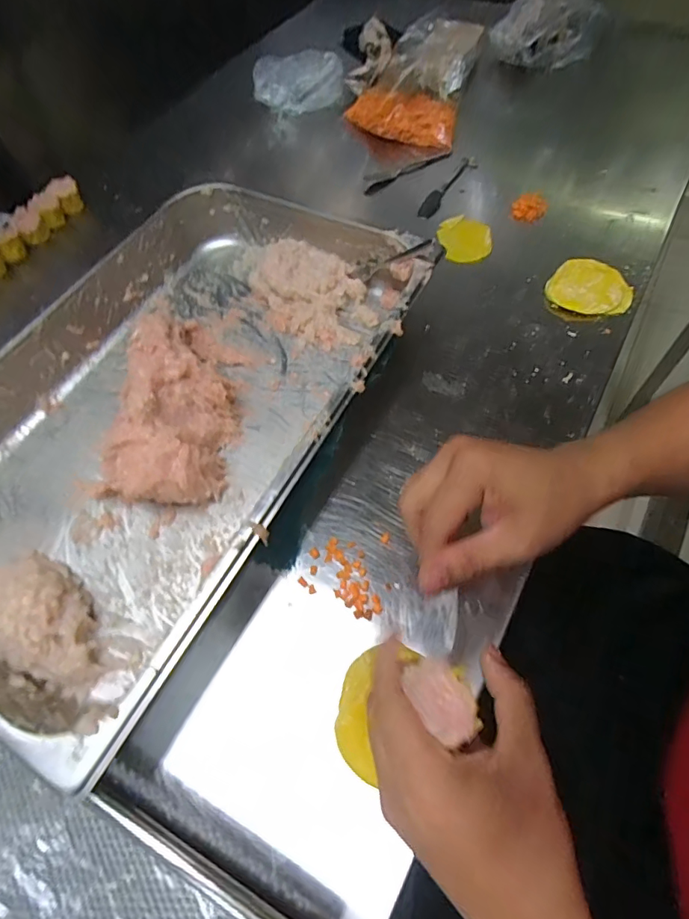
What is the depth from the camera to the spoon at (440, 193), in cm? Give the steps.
Opposite edges: (472, 158), (420, 218)
Actual span parallel to the image plane ~ 10.5 cm
Apparent span = sqrt((472 - 420)**2 + (218 - 158)**2) = 79 px
Focal length ~ 480 px
Distance from the camera = focal length * actual span / apparent span = 480 * 10.5 / 79 = 63.8 cm
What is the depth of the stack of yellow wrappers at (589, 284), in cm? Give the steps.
Opposite edges: (547, 280), (632, 304)
Actual span parallel to the image plane ~ 9.6 cm
Apparent span = sqrt((632 - 547)**2 + (304 - 280)**2) = 88 px
Distance from the camera = focal length * actual span / apparent span = 480 * 9.6 / 88 = 52.4 cm
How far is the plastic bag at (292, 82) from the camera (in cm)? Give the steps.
Opposite edges: (252, 81), (344, 81)
Actual span parallel to the image plane ~ 14.0 cm
Apparent span = 344 - 252 = 92 px
Distance from the camera = focal length * actual span / apparent span = 480 * 14.0 / 92 = 73.0 cm
